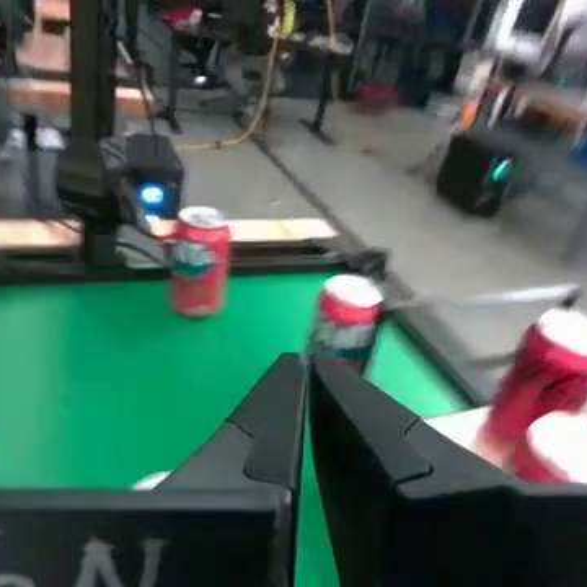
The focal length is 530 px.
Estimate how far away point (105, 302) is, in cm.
64.2
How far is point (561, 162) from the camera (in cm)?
300.5
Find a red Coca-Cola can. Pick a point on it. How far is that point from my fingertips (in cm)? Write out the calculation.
Where the fingertips would meet: pixel (316, 381), depth ~ 10.9 cm
Red Coca-Cola can: pixel (555, 374), depth ~ 41.1 cm
Forward = object depth - fingertip depth = 41.1 - 10.9 = 30.2 cm
Right of the fingertips ~ 21.6 cm
Down from the fingertips ~ 4.6 cm
Total distance = sqrt(forward**2 + right**2 + down**2) = sqrt(30.2**2 + 21.6**2 + 4.6**2) = 37.4 cm
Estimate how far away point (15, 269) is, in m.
0.640
